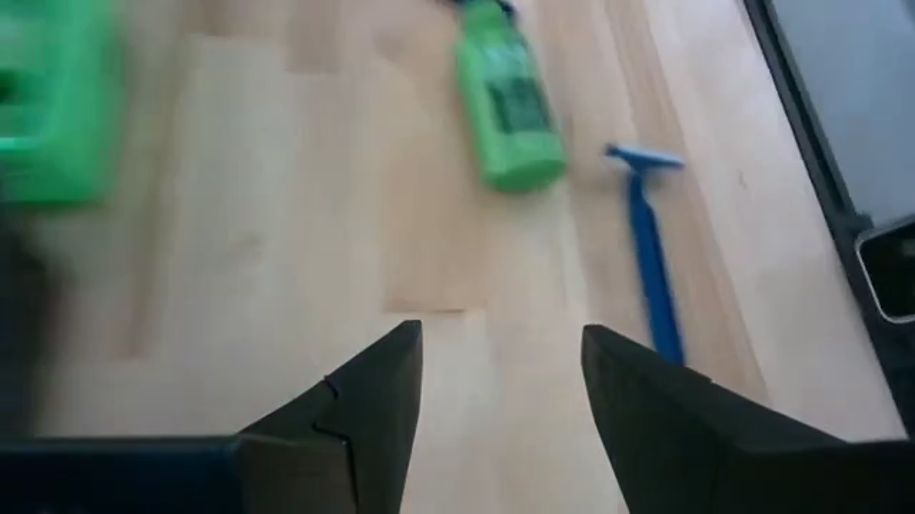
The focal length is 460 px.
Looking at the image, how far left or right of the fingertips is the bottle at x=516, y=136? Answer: Right 1.4 centimetres.
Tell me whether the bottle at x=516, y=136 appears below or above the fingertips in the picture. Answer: Above.
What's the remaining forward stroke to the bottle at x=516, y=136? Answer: Approximately 11.3 centimetres.
